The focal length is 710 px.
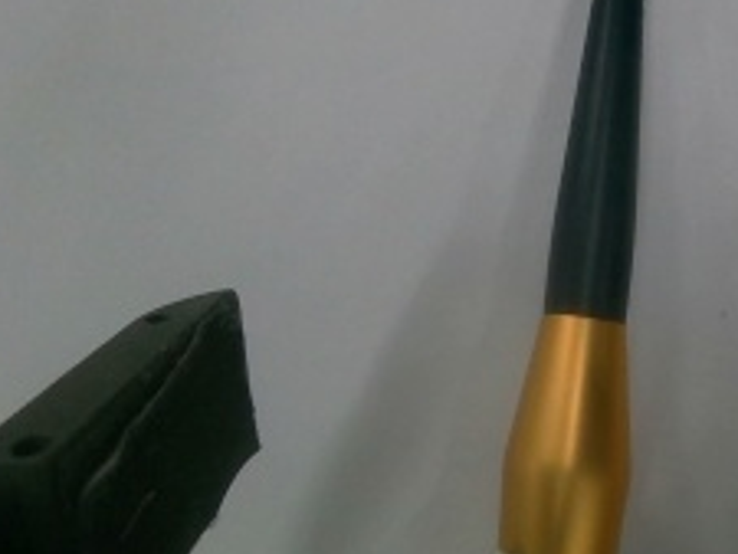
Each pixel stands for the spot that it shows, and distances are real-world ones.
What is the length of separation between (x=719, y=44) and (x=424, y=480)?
118 millimetres

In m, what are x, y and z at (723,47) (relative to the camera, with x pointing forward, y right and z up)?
(0.150, 0.080, 0.052)

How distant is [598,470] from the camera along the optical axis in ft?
0.410

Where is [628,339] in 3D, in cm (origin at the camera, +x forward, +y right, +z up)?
(14.9, 5.7, -1.4)

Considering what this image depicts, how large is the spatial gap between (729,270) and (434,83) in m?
0.078

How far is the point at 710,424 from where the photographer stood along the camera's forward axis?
0.145m

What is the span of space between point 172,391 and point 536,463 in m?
0.073

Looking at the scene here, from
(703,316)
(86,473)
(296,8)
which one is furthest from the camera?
(296,8)

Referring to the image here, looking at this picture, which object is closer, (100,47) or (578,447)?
(578,447)

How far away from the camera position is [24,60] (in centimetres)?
17.7

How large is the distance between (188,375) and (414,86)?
10.0 centimetres

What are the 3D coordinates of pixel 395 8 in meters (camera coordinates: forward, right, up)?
(0.163, 0.006, 0.061)

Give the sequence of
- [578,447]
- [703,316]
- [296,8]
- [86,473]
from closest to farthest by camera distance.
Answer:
1. [86,473]
2. [578,447]
3. [703,316]
4. [296,8]

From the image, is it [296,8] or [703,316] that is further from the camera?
[296,8]

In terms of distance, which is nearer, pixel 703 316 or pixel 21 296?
pixel 703 316

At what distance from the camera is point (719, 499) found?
0.144m

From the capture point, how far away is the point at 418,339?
15.7 centimetres

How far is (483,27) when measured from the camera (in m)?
0.160

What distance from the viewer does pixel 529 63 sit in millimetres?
157

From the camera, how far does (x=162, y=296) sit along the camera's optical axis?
16.8cm

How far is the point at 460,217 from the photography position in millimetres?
158

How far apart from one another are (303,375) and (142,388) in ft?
0.284

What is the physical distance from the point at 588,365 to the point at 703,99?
6.9cm
